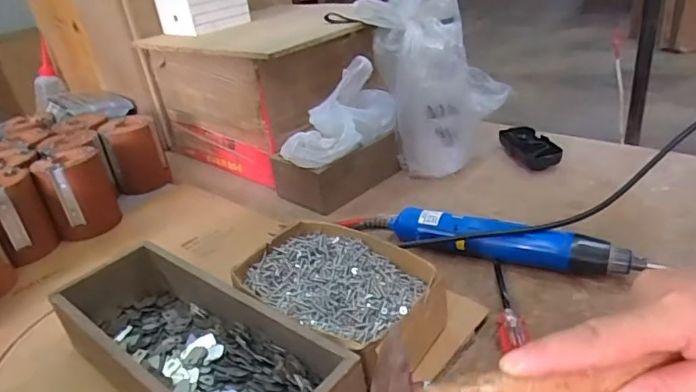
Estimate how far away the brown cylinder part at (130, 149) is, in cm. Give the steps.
Edges: (121, 117), (148, 192)
True span ≈ 12.0 cm
Span in the image = √((148 - 121)² + (192 - 117)²) = 80 px
Focal length ≈ 500 px
Distance = focal length · true span / span in the image = 500 · 12.0 / 80 = 75.0 cm
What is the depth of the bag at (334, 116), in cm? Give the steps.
Edges: (371, 61), (287, 161)
True span ≈ 17.2 cm
Span in the image = √((371 - 287)² + (161 - 61)²) = 131 px
Distance = focal length · true span / span in the image = 500 · 17.2 / 131 = 65.6 cm
